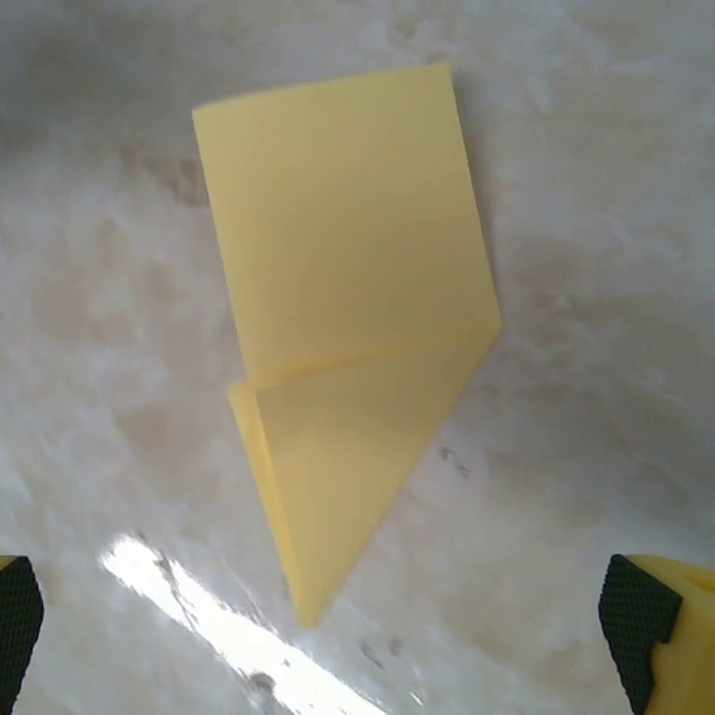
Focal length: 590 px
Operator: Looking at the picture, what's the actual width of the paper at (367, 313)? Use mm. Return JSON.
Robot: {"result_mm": 96}
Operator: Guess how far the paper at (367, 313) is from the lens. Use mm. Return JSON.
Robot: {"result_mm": 212}
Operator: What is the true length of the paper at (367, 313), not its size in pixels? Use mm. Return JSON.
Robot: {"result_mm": 156}
